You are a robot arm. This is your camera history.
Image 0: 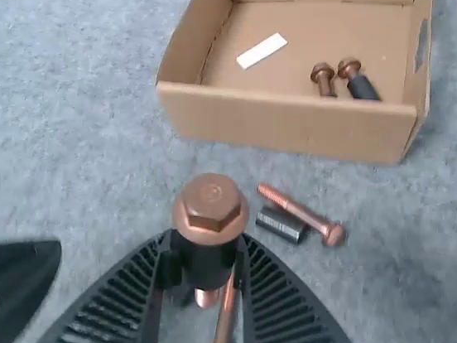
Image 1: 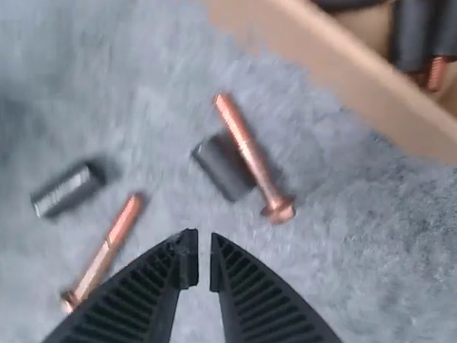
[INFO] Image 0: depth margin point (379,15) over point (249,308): 27.0 centimetres
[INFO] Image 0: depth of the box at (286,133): 28.5 centimetres
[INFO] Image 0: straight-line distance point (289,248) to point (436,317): 10.1 centimetres
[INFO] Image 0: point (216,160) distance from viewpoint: 32.3 centimetres
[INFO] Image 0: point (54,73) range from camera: 42.1 centimetres
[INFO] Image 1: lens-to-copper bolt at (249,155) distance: 19.3 centimetres
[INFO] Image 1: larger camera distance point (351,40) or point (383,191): point (383,191)
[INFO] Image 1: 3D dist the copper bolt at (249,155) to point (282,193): 3.2 centimetres
